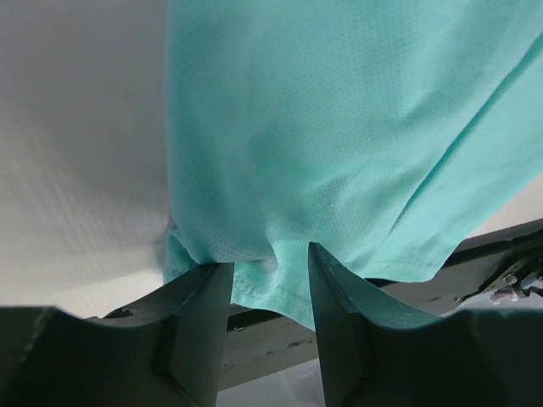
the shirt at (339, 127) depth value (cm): 13
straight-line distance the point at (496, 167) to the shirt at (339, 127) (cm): 12
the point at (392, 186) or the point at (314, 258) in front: point at (314, 258)
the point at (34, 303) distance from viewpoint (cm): 14
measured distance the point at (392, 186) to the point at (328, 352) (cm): 10
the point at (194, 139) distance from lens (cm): 11
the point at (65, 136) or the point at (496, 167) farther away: point at (496, 167)
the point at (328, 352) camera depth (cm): 9
